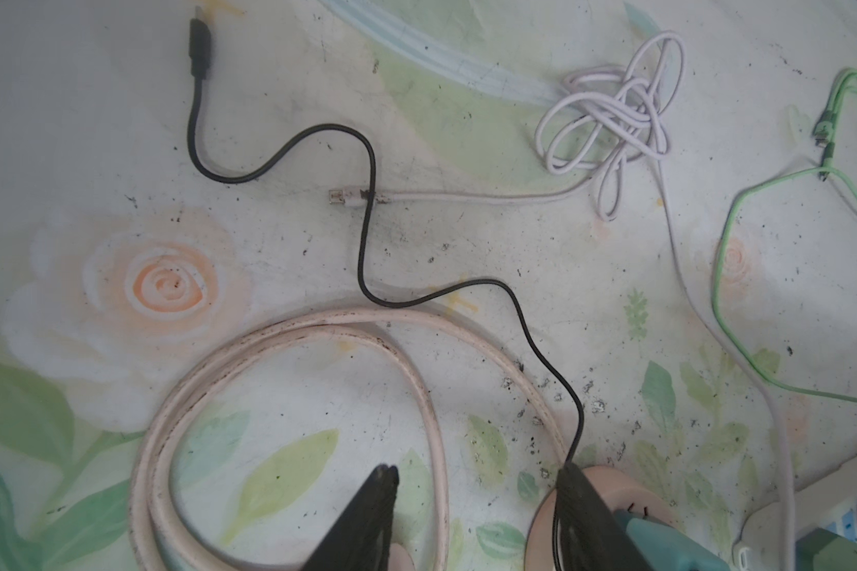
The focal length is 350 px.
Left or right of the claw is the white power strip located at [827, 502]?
Right for the white power strip located at [827, 502].
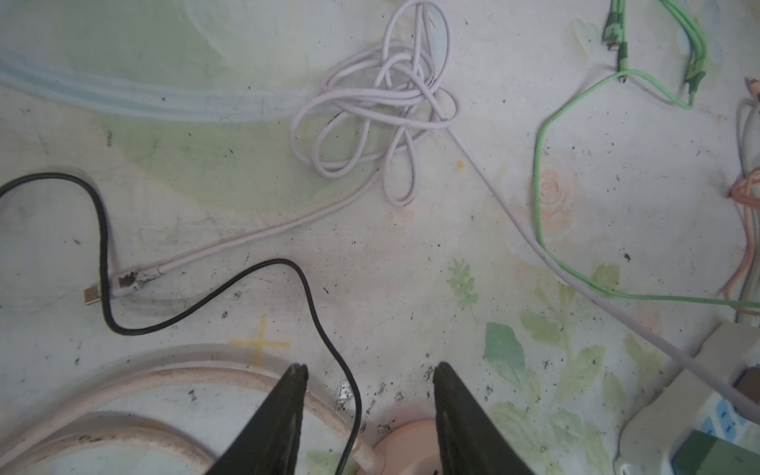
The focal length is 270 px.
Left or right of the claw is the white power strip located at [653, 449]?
Right for the white power strip located at [653, 449].
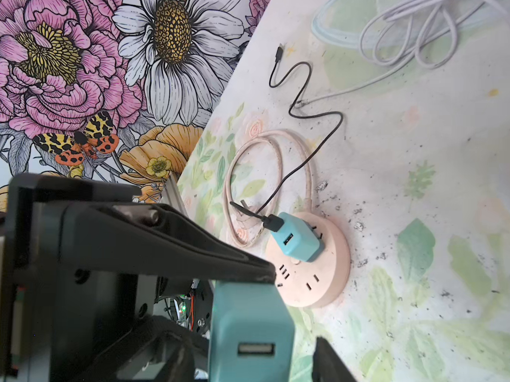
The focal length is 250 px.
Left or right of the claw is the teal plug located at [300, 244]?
Right for the teal plug located at [300, 244].
